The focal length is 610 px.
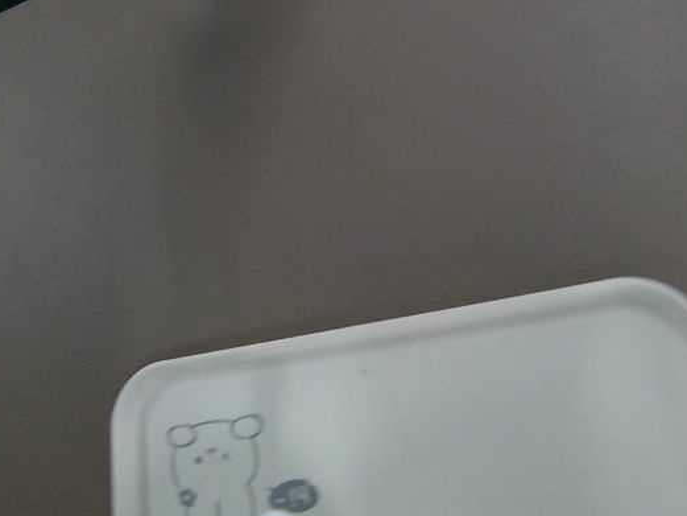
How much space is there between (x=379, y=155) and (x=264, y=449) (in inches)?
6.69

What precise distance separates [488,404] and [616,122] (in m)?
0.151

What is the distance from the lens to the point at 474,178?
0.315 m

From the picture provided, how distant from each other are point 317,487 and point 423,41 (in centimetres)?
24.6

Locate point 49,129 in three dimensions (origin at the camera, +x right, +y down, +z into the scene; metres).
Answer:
(-0.201, -0.088, 0.419)

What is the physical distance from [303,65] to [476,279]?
16.4 cm

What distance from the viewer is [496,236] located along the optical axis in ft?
1.003

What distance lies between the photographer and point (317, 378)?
1.044ft

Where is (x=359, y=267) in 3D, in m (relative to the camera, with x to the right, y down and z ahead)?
(0.008, 0.005, 0.326)

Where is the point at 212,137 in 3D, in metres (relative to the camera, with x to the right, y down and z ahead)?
(-0.079, -0.073, 0.373)

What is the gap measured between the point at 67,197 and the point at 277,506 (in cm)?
24.1

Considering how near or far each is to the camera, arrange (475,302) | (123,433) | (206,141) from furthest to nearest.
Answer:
(206,141), (123,433), (475,302)

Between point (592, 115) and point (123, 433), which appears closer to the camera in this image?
point (592, 115)

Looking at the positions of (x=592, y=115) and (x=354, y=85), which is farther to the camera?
(x=354, y=85)

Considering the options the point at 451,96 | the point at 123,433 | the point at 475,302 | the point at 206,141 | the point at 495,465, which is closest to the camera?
the point at 495,465

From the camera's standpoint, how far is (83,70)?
419 millimetres

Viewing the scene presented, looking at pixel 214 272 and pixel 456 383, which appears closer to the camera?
pixel 456 383

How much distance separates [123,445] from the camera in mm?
348

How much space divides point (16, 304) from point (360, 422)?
247mm

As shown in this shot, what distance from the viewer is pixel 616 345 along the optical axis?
274 mm

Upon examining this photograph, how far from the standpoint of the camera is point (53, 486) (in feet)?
1.183

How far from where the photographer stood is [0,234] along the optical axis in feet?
1.360

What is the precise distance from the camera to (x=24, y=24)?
1.466 ft
